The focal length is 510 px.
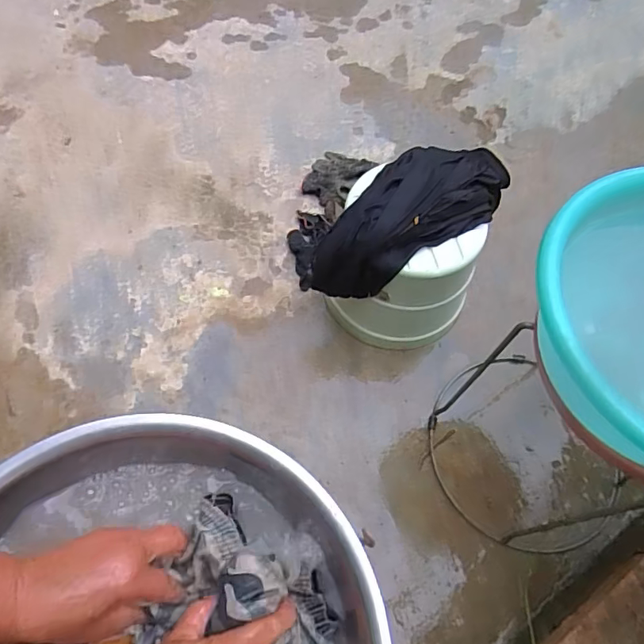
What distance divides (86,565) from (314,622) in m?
0.19

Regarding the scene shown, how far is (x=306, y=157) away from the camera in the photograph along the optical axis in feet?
4.17

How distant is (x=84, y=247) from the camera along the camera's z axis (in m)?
1.12

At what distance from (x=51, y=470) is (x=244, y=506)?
16.8 cm

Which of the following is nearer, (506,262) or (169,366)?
(169,366)

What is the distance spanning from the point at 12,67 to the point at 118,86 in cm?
26.3

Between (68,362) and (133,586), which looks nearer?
(133,586)

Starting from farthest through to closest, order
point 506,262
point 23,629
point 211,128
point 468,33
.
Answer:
1. point 468,33
2. point 211,128
3. point 506,262
4. point 23,629

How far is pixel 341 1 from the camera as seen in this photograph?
160.5 cm

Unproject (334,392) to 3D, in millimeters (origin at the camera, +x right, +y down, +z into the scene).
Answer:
(25, 140, 1018)

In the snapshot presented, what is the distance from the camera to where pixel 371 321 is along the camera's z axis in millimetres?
971

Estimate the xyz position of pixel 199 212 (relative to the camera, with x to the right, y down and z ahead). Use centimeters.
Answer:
(-28.4, -25.5, 118.0)

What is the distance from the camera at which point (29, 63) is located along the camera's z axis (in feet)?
4.36

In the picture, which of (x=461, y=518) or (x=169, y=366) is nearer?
(x=461, y=518)

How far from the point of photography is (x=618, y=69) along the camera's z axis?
1469 millimetres

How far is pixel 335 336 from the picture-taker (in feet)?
3.49

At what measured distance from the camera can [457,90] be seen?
1439 mm

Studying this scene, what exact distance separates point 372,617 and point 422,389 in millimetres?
674

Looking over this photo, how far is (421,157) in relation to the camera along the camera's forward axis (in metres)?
0.91

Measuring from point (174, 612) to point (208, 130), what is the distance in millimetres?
1177

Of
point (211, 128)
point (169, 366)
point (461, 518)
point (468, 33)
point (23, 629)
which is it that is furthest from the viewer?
point (468, 33)

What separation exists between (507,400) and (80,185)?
109.4 centimetres

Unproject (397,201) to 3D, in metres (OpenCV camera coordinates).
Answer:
(0.124, -0.197, 0.834)
